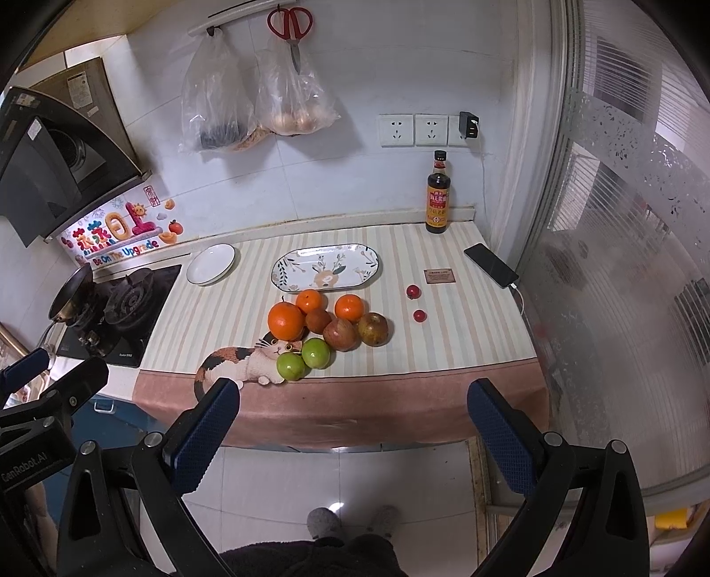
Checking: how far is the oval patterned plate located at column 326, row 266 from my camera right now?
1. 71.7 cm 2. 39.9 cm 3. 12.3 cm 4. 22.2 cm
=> 1.
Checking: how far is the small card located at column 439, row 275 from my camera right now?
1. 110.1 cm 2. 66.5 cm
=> 2.
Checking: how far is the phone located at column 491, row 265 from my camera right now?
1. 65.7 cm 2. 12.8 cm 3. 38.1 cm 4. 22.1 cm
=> 1.
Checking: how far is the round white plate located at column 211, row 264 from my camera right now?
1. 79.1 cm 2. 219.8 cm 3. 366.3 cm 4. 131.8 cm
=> 1.
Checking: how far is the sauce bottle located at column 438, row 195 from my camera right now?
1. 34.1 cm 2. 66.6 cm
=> 2.
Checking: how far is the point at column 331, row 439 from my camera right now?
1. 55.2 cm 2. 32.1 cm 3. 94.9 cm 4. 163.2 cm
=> 1.
